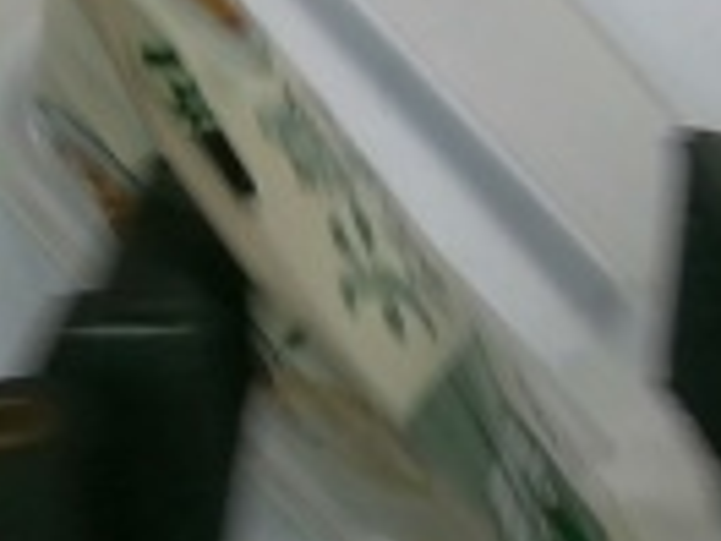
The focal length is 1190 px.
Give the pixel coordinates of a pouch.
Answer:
(303, 172)

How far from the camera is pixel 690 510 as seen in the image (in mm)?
256

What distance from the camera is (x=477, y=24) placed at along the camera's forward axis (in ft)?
0.86

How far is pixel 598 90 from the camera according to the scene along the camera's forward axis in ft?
0.88

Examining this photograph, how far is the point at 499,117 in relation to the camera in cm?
26.0

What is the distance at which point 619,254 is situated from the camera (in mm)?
261

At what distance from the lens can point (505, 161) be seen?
0.852ft

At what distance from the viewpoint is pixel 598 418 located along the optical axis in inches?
10.08

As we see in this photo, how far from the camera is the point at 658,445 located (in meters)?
0.26
